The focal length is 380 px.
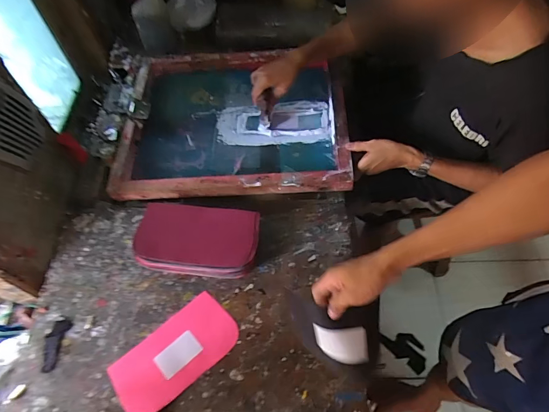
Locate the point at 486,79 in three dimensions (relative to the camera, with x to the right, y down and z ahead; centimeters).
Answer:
(39.6, -23.7, 71.2)

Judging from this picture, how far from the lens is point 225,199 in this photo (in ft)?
2.913

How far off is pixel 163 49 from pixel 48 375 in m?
1.006

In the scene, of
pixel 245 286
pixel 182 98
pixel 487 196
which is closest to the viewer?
pixel 487 196

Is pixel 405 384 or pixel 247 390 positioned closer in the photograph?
pixel 247 390

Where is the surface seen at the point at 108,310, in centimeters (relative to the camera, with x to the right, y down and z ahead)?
(-33.3, 21.1, 76.6)

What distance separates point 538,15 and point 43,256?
3.434ft

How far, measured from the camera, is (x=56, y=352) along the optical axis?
0.722m

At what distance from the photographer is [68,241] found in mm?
847

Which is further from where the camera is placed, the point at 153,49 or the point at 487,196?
the point at 153,49

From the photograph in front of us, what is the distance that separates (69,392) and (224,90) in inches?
30.29

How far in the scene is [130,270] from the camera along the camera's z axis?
809mm

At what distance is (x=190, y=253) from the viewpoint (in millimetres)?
749

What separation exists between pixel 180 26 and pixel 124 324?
895 millimetres

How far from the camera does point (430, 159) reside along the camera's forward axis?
783mm

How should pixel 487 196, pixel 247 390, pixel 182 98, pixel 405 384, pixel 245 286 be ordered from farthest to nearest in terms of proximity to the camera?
pixel 405 384, pixel 182 98, pixel 245 286, pixel 247 390, pixel 487 196

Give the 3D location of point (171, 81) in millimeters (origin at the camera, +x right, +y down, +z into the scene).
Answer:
(-280, -339, 1040)

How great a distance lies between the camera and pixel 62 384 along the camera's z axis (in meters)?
0.693

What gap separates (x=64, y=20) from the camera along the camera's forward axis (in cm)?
111.5

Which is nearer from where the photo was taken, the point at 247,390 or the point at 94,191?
the point at 247,390

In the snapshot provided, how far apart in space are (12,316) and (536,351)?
3.446 ft

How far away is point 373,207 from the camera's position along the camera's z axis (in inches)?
40.25

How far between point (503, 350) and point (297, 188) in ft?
1.547
